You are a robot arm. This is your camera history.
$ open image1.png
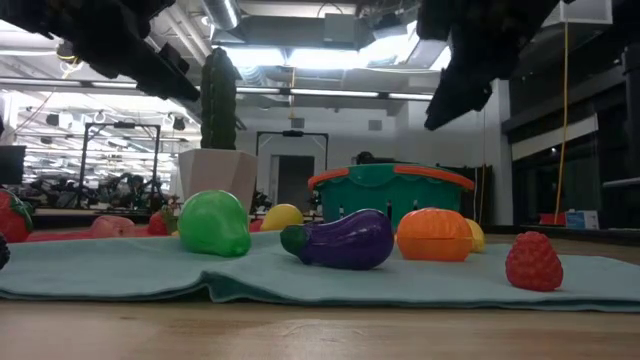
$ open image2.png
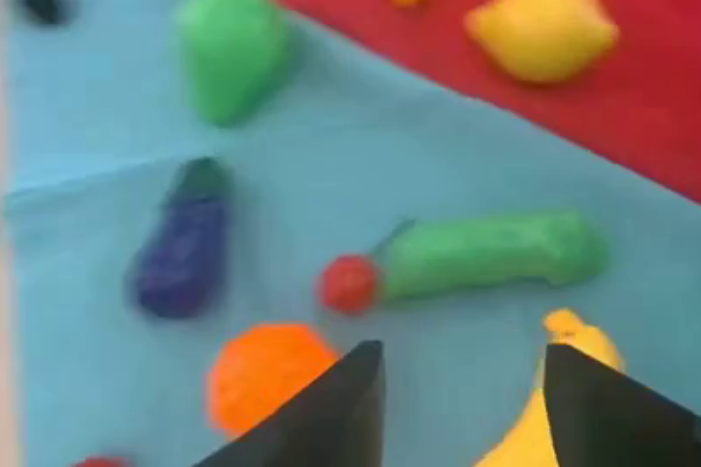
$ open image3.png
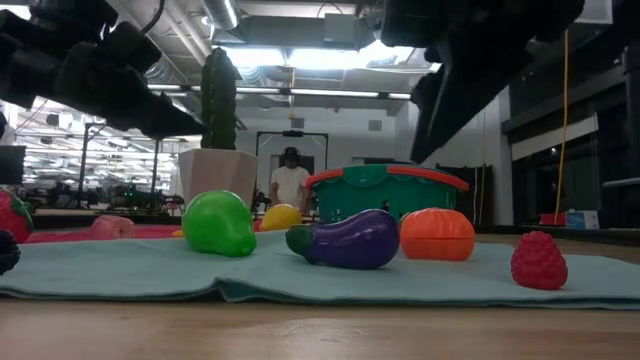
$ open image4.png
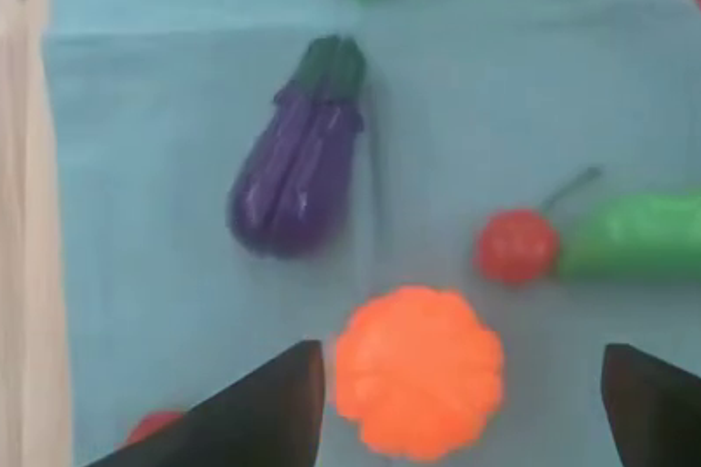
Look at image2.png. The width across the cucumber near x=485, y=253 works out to 2.8 centimeters.
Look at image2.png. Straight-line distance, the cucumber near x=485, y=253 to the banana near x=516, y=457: 7.6 centimeters.
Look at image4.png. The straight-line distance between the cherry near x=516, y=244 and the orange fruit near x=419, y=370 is 4.9 centimeters.
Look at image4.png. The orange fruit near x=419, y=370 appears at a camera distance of 15.4 centimeters.
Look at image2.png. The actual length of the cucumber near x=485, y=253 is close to 9.3 centimeters.
